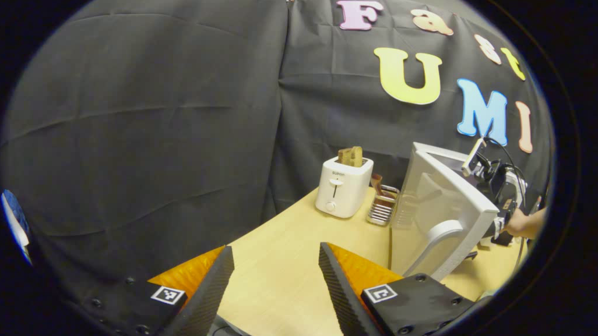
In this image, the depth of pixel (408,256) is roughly 25.8 cm.
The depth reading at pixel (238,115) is 73.3 cm.
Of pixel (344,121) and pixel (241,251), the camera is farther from pixel (344,121).
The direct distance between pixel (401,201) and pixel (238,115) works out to 71.2 cm.
